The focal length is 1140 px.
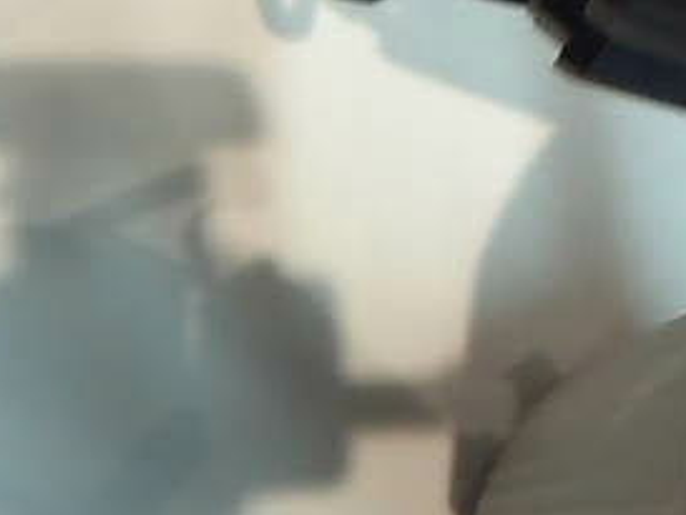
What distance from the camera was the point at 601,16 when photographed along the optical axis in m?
0.18

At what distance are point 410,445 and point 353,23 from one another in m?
0.16

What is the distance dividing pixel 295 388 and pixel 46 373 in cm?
7.8

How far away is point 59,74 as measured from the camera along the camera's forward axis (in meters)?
0.39

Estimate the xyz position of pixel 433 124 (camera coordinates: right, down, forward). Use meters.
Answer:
(0.034, -0.050, 0.425)

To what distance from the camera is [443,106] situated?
42.7 centimetres

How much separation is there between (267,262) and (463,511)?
0.11 metres

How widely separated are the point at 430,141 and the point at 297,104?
0.05 meters

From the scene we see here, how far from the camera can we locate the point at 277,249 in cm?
39.9

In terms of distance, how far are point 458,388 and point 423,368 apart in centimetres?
1.5

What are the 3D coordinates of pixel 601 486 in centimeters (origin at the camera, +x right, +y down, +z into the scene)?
(6.3, 5.6, 27.7)

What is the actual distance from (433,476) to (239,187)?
119 mm

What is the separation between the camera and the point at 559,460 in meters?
0.32

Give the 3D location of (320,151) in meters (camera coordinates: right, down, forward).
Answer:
(-0.008, -0.038, 0.411)

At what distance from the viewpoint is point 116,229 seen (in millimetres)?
387

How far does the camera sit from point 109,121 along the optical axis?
39.4cm

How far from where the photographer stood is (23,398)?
36.9 centimetres

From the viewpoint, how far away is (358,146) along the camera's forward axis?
41.5 centimetres
